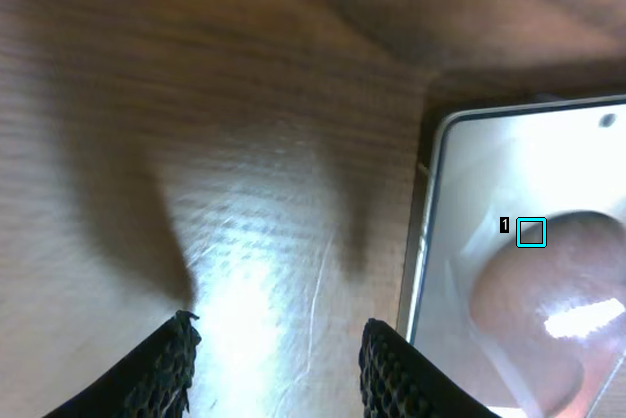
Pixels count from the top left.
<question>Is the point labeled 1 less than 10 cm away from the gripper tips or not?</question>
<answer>yep</answer>
